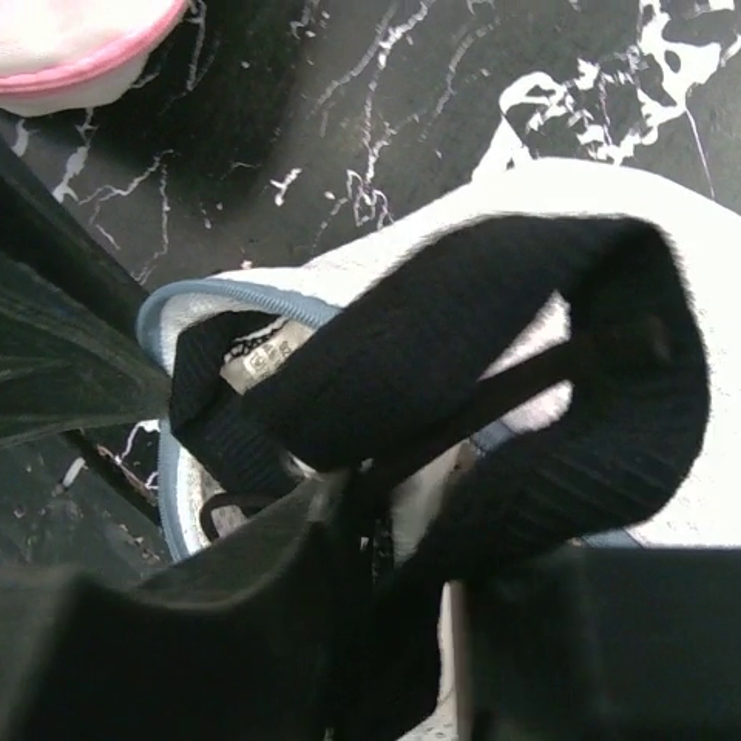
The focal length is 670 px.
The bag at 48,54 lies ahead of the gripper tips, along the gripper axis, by 5.1 in.
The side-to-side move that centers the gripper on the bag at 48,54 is 4.5 in left.
